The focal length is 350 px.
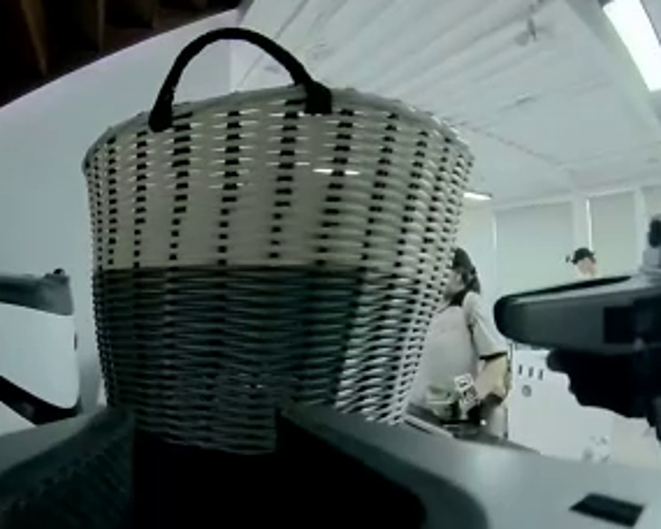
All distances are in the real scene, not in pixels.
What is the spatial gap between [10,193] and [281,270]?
148.9cm

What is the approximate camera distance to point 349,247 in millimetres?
274

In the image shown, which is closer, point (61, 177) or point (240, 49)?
point (61, 177)

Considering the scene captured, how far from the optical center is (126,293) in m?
0.266

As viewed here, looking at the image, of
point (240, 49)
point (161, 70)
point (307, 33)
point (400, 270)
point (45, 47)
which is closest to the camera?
point (400, 270)

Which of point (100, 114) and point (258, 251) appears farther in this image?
point (100, 114)

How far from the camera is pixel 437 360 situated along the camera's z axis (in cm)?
161.5

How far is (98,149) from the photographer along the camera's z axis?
0.886 feet

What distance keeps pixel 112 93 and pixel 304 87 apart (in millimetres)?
1533

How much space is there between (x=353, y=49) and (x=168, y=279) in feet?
8.314

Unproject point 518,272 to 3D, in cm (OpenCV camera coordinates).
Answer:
(295.9, 15.1, 564.1)

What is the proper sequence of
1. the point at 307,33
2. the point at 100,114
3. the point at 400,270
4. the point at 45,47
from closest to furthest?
the point at 400,270 → the point at 45,47 → the point at 100,114 → the point at 307,33

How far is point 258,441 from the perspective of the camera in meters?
0.265

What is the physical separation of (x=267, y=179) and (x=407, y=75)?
2.863 meters

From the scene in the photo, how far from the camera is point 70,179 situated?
1.170 m

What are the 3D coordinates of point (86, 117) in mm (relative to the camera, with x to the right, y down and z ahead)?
(-1032, -661, 1195)

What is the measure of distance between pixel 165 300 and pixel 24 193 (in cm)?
139.8

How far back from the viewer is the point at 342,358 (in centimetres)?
29.0

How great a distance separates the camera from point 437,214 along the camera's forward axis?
34.1cm

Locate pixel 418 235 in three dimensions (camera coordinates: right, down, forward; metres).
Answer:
(0.078, -0.025, 0.322)

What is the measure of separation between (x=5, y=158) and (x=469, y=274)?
228.7cm

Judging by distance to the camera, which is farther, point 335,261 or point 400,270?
point 400,270

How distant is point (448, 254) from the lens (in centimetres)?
38.4
